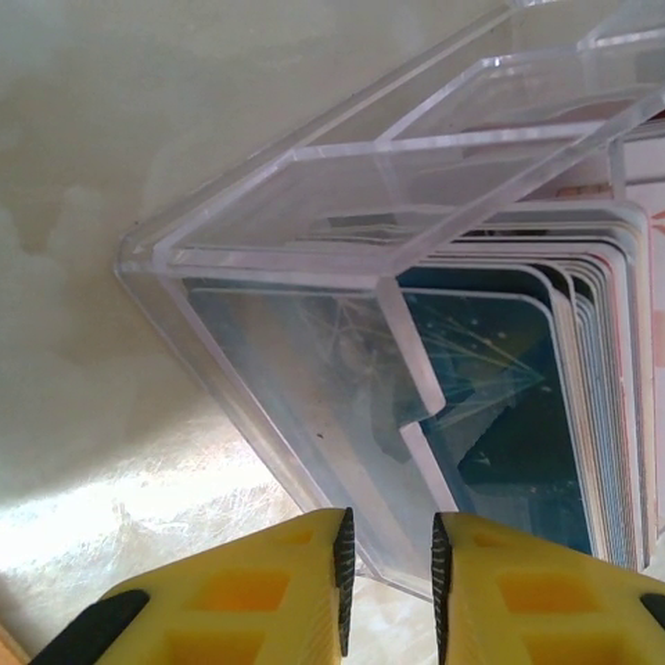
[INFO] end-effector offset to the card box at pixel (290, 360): 2 centimetres to the left / 3 centimetres up / 0 centimetres forward
